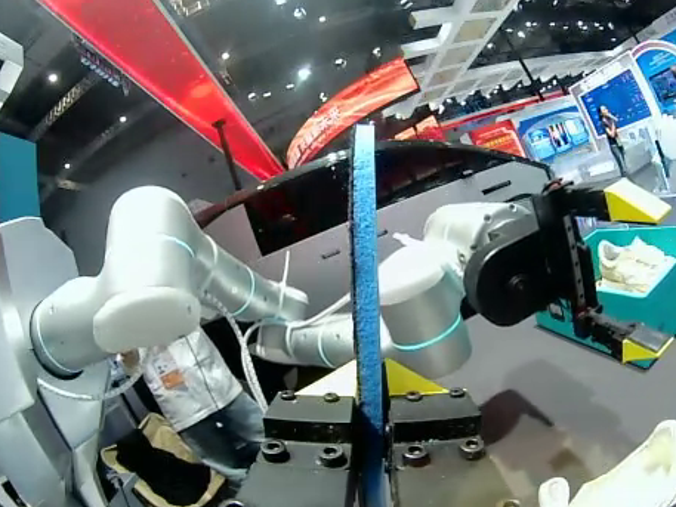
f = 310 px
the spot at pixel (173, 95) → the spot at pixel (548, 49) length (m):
8.82
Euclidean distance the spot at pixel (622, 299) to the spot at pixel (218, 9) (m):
5.92
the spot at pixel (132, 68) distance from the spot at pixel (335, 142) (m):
4.41
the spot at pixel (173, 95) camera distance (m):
4.89
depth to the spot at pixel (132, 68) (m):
3.86
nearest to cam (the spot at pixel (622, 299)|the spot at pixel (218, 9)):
spot at pixel (622, 299)
